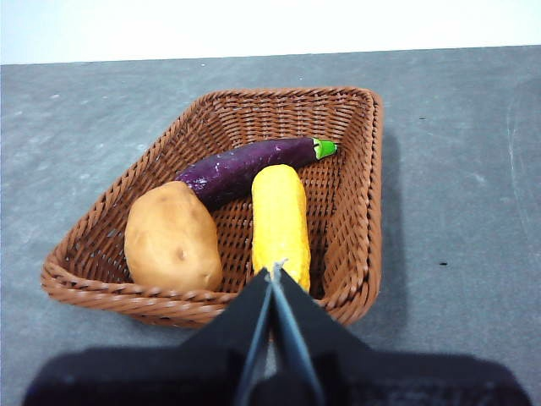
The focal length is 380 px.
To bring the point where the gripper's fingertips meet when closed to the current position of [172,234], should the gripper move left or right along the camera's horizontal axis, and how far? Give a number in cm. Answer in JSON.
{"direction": "left", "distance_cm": 6.2}

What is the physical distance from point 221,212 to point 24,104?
0.500 metres

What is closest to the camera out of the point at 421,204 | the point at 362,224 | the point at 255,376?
the point at 255,376

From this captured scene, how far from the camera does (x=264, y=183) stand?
0.283 metres

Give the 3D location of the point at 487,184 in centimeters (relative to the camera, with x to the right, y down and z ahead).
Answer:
(18.8, -1.5, 34.2)

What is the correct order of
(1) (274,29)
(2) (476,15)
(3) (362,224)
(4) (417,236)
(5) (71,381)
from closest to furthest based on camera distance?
(5) (71,381), (3) (362,224), (4) (417,236), (2) (476,15), (1) (274,29)

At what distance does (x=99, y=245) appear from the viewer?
0.821 feet

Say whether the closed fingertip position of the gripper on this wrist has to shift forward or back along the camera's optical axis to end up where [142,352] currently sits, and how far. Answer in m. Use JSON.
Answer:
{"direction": "back", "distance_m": 0.077}

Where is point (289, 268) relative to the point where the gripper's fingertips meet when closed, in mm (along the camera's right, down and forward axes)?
(7, 13, 90)

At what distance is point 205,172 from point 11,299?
0.561 ft

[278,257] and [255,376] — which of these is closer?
[255,376]

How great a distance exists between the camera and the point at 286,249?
0.233 metres

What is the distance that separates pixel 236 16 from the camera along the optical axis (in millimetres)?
684

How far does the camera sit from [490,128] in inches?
16.57

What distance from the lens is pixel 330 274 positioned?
0.249 m

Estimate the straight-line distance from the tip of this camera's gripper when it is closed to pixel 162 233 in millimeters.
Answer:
116

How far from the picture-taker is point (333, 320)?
92 mm

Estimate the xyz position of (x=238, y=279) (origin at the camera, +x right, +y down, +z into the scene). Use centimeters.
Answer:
(-2.7, 5.4, 26.3)

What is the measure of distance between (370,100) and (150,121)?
31.2 centimetres

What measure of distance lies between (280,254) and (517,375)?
145mm

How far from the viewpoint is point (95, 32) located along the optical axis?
2.467 ft

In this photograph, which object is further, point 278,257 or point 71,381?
point 278,257

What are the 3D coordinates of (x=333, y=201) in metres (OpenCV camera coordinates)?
(0.048, 0.000, 0.326)

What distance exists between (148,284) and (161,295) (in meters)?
0.036

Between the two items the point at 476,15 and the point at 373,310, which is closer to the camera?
the point at 373,310

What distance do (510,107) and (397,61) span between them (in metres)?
0.222

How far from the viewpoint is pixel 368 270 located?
19.2cm
